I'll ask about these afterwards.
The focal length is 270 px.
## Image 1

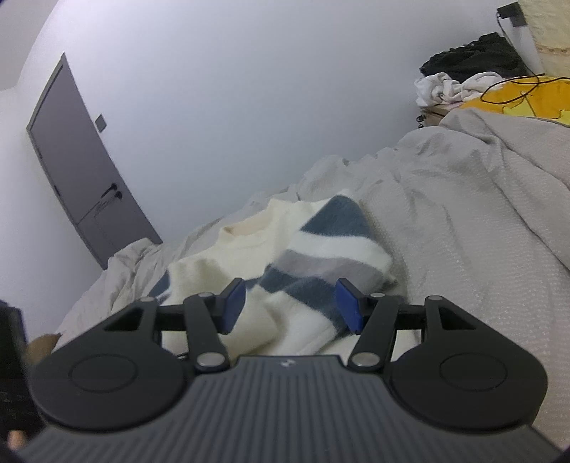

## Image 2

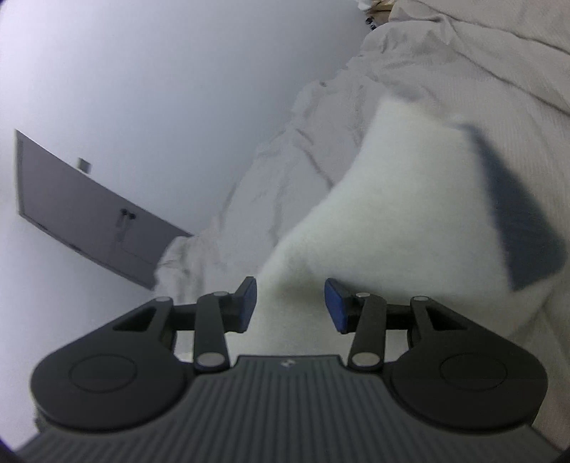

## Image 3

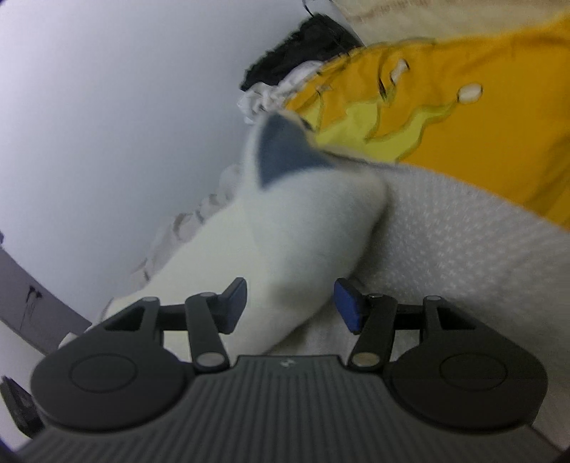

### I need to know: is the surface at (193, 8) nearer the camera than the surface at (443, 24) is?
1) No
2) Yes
1

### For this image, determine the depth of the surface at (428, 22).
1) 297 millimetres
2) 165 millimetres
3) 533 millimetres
1

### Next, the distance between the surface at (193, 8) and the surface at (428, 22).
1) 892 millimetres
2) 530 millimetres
1

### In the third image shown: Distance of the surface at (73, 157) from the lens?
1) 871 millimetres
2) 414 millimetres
1

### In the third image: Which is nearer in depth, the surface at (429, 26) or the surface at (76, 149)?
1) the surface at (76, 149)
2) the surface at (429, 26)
2

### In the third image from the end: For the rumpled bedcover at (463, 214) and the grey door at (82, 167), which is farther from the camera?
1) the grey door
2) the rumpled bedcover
1

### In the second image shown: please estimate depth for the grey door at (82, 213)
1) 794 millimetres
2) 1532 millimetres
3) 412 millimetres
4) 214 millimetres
2

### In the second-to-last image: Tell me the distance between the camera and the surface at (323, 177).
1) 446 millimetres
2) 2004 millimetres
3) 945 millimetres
1

